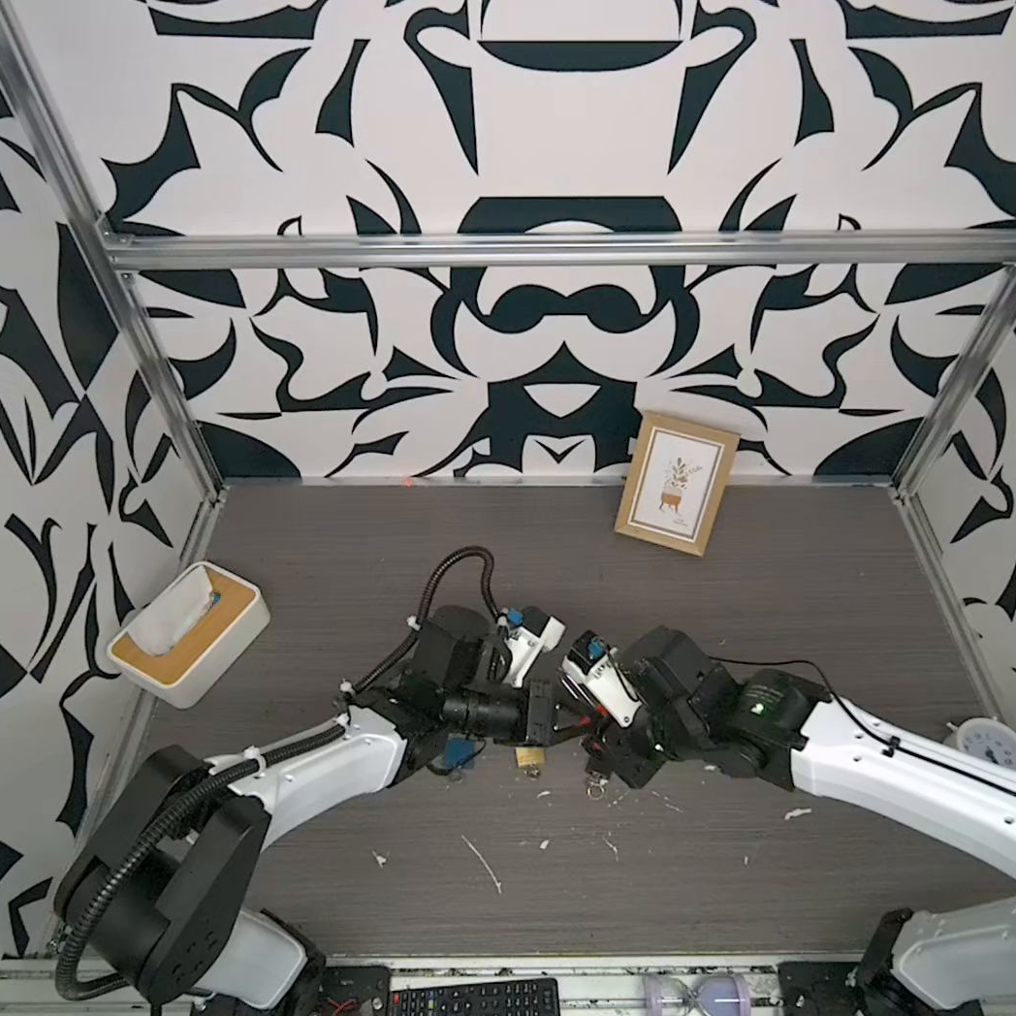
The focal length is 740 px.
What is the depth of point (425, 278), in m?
1.01
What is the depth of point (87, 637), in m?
0.95
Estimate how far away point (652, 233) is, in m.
0.96
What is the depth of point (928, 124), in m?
0.85
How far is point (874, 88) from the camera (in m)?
0.83
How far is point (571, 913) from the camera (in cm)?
82.2
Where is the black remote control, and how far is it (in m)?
(444, 1009), 0.738 m
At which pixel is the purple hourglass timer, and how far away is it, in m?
(726, 998), 0.734 m
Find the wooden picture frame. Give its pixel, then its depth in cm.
(679, 480), 111.6 cm
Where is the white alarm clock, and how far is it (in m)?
(994, 738), 0.924 m
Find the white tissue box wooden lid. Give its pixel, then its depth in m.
(171, 650), 0.973 m
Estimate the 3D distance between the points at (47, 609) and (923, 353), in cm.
125.1
